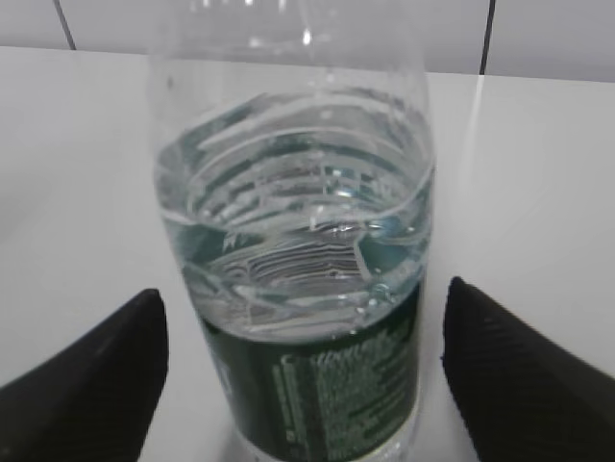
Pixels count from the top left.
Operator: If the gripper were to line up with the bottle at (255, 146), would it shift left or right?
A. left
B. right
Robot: A
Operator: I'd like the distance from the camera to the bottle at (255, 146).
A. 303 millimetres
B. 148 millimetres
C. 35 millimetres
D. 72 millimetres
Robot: A
